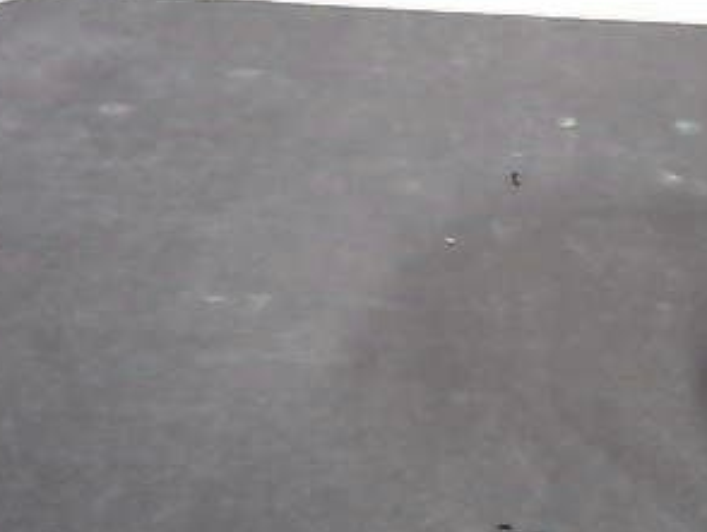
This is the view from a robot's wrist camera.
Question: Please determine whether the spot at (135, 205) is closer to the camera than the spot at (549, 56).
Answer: Yes.

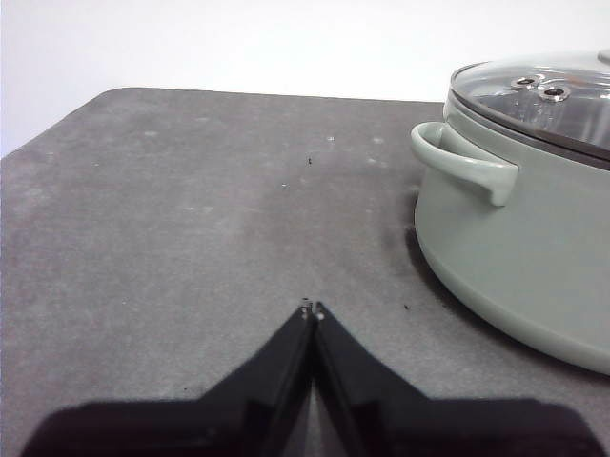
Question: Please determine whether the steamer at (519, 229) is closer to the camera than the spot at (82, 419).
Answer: No.

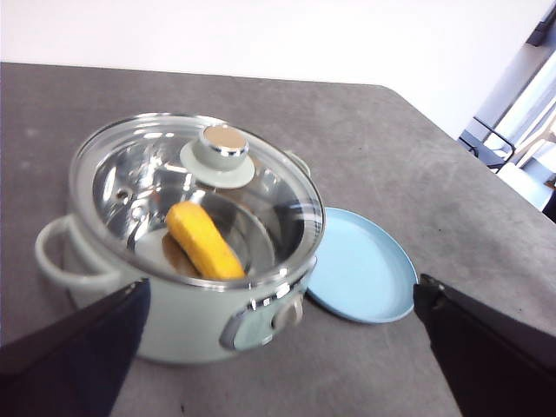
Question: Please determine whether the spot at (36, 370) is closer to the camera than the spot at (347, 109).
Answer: Yes.

